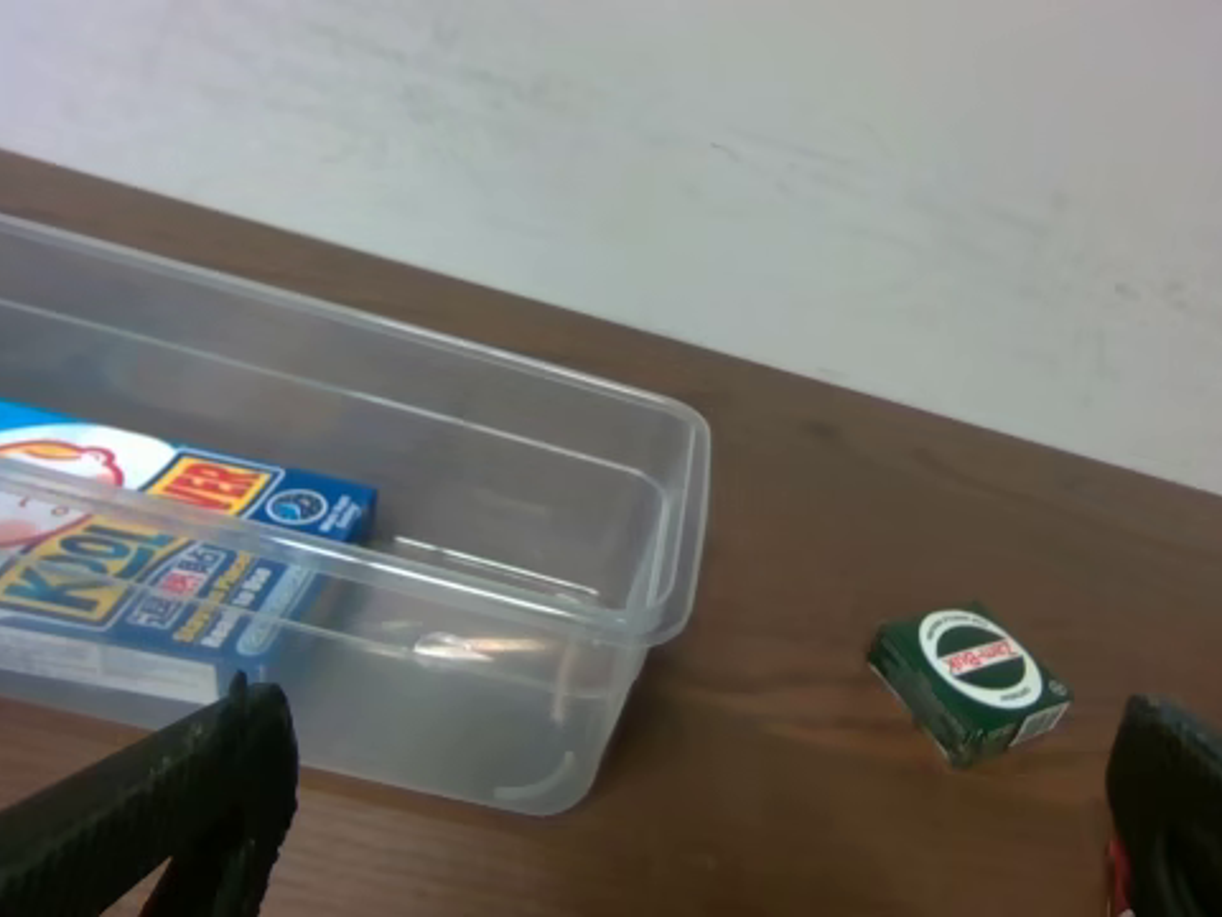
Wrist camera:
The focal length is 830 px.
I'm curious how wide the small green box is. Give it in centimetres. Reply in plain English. 6.5 cm or so.
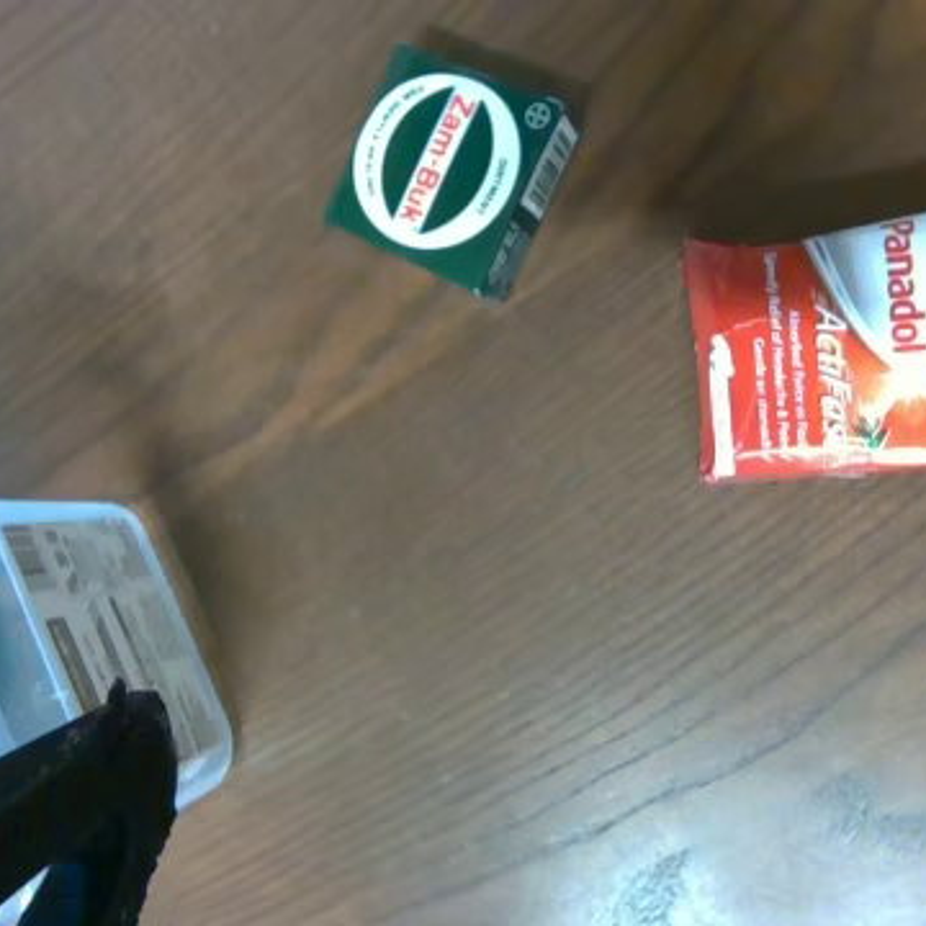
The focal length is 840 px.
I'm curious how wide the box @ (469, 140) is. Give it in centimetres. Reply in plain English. 6.4 cm or so.
